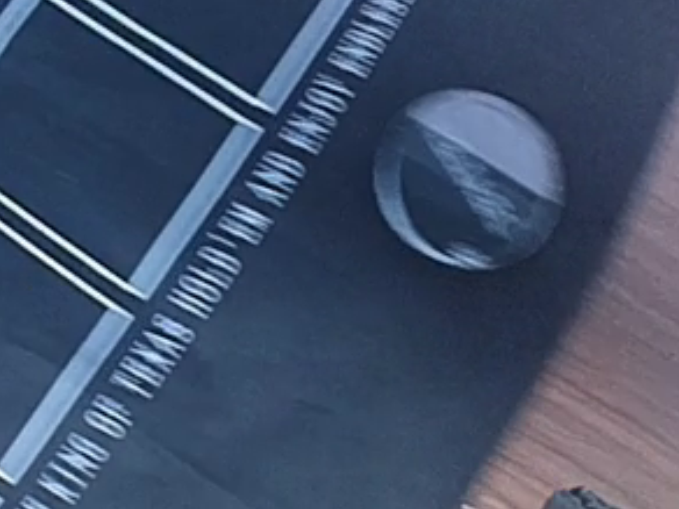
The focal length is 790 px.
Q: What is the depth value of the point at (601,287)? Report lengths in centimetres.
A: The camera is 28.2 cm from the point at (601,287).
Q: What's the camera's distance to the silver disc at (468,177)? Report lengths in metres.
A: Looks like 0.272 m.
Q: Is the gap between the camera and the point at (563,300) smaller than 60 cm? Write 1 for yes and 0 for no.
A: 1
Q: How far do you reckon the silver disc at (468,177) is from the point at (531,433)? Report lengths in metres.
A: I get 0.092 m.
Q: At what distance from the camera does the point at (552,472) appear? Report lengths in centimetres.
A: Maybe 27.1 cm.
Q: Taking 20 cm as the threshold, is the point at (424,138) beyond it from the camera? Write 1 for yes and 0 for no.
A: 1
